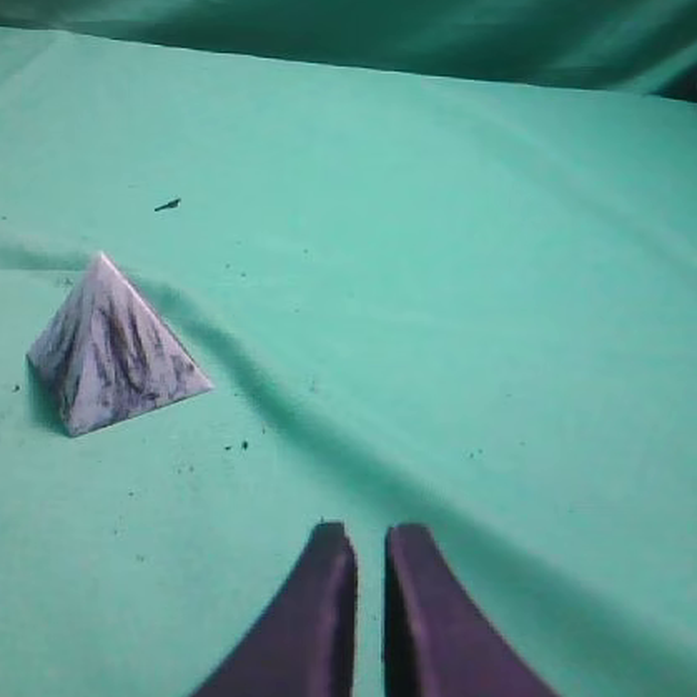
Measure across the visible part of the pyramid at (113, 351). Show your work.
True size ≈ 5.4 cm
Endpoints: (49, 400), (159, 317)
Size in pixels = √((159 - 49)² + (400 - 317)²) = 138 px
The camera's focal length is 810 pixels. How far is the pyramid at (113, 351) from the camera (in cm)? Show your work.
Distance = focal length × true size / size in pixels = 810 × 5.4 / 138 = 31.7 cm
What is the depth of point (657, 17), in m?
0.600
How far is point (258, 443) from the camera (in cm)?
31.3
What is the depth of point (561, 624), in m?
0.257
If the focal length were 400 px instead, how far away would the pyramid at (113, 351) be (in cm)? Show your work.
Distance = focal length × true size / size in pixels = 400 × 5.4 / 138 = 15.7 cm
